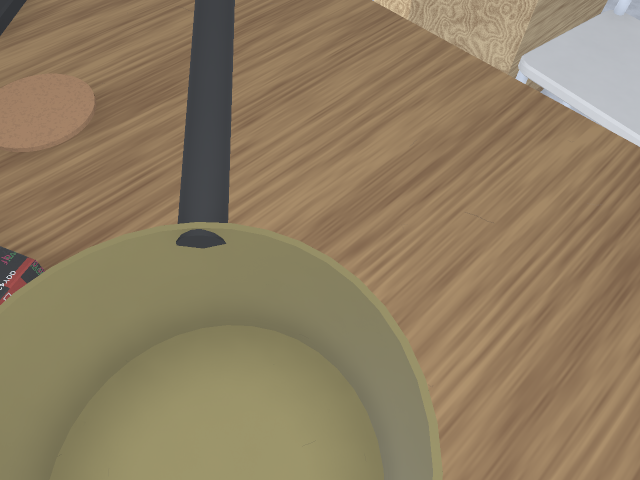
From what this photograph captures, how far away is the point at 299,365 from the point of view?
257mm

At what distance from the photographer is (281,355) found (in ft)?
0.85

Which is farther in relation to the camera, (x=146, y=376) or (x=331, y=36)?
(x=331, y=36)

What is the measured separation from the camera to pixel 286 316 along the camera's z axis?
0.813ft

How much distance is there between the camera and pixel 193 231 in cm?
19.7

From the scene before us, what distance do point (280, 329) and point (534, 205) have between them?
19.8 centimetres

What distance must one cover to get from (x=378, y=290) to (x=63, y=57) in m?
0.34

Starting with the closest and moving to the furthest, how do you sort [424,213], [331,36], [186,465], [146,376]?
[186,465]
[146,376]
[424,213]
[331,36]

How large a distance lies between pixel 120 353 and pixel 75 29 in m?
0.34

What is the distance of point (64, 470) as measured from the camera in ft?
0.74

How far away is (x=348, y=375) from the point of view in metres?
0.25

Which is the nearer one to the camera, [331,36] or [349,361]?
[349,361]

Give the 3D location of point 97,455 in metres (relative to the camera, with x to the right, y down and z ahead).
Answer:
(-0.108, 0.105, 0.230)

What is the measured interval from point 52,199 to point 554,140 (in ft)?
1.22

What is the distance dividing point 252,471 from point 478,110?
1.027 feet

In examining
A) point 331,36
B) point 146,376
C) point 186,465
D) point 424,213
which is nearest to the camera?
point 186,465

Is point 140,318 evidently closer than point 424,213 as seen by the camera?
Yes

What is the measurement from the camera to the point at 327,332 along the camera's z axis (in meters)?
0.23

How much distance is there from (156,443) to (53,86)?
30.3 centimetres

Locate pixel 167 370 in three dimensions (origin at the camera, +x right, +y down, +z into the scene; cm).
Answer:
(-8.2, 7.0, 25.4)

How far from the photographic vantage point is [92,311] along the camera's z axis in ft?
0.69

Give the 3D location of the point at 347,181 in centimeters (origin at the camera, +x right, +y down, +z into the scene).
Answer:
(2.0, -4.2, 33.9)

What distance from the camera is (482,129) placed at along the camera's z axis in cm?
37.3
